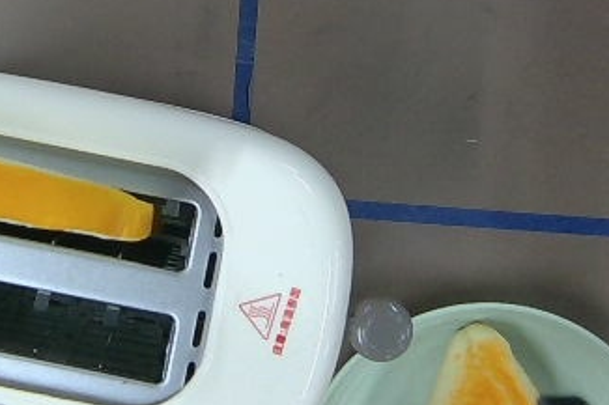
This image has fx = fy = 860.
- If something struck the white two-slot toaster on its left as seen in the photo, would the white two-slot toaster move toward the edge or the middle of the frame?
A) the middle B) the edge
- A) the middle
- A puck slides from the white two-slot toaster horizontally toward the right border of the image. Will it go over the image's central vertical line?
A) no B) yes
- B) yes
